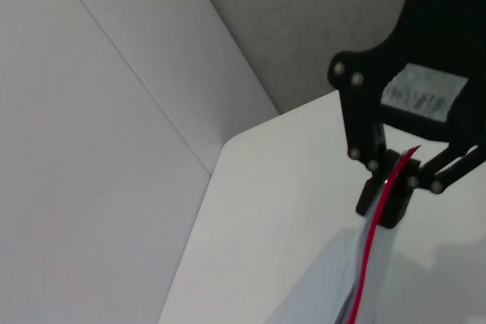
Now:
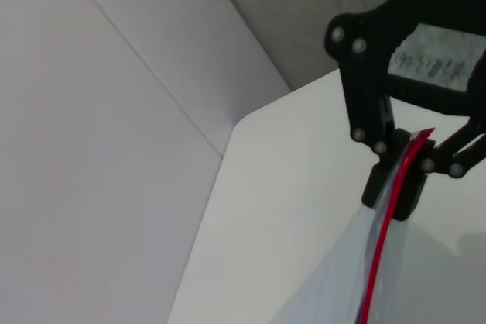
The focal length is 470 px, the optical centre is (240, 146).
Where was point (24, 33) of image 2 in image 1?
[27, 47]
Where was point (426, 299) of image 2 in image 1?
[401, 312]
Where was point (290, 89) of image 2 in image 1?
[278, 111]
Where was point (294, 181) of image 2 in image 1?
[280, 199]
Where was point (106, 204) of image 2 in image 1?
[97, 214]
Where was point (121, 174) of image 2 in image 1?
[112, 186]
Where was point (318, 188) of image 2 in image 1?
[303, 206]
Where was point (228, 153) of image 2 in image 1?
[216, 171]
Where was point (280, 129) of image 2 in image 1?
[268, 149]
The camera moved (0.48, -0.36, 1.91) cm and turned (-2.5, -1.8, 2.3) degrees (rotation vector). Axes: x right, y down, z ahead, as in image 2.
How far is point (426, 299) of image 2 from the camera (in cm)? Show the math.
Match in image 1: (401, 312)
Lens distortion: small
Without the rotation = (401, 312) rotated by (2.5, 1.8, -2.3) degrees = (421, 284)
Parallax in y = 284 − 299 = -15 px
Pixels from centre = 284 − 146 = 138 px
Depth = (focal length × move down − pixels from centre × move ahead) / parallax = (470 × (-0.36) − 138 × 1.91) / (-15) = (-169.2 − 263.58) / (-15) = -432.78 / (-15) = 28.9 cm
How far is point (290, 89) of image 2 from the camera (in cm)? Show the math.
Match in image 1: (278, 111)
Lens distortion: small
Without the rotation = (278, 111) rotated by (2.5, 1.8, -2.3) degrees = (291, 88)
Parallax in x = 291 − 290 = 1 px, too small to triangulate
Estimated depth ≈ 88.5 cm
